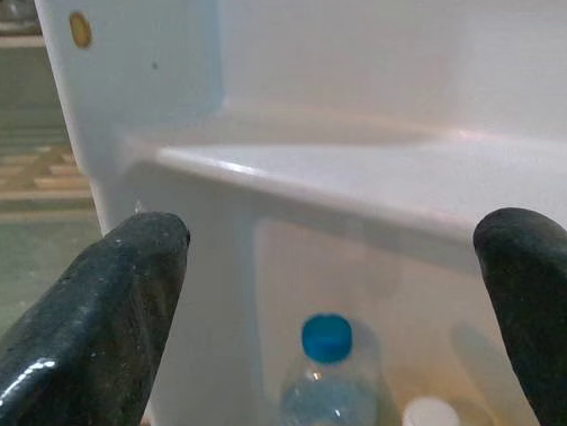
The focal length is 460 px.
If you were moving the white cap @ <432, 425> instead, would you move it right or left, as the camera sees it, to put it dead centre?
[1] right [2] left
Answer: 2
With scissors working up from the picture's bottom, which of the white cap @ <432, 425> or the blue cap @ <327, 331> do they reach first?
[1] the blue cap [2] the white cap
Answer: 2
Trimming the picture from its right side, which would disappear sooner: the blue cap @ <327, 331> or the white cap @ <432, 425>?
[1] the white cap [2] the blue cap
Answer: 1
